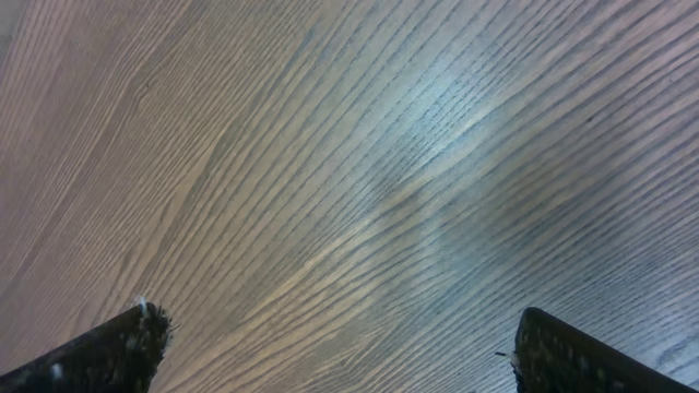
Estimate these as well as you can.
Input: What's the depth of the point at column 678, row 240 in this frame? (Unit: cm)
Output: Maybe 19 cm.
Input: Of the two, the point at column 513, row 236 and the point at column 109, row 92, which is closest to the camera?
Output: The point at column 513, row 236 is closest.
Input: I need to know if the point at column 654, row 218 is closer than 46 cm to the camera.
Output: Yes
